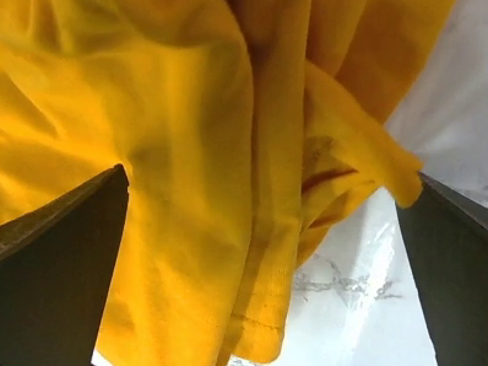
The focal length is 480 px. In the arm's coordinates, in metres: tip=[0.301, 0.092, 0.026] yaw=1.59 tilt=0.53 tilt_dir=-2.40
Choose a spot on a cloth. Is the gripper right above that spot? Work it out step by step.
Cloth: pixel (202, 4)
Going straight down, the gripper lands at: (261, 179)
Offset right in the image ~ -0.002 m
Offset up in the image ~ 0.061 m
Image right, in the arm's axes = (cos(yaw), sin(yaw)) = (cos(1.59), sin(1.59)) = (-0.019, 1.000)
Image up, in the arm's axes = (-sin(yaw), cos(yaw)) = (-1.000, -0.019)
Move = offset right * image right + offset up * image up = -0.002 * (-0.019, 1.000) + 0.061 * (-1.000, -0.019) = (-0.061, -0.003) m
New position = tip + move = (0.301, 0.092) + (-0.061, -0.003) = (0.240, 0.089) m
Length of the move = sqrt((-0.061)**2 + (-0.003)**2) = 0.061 m
Lined up (within 0.02 m)? 0.061 >= 0.02, so no
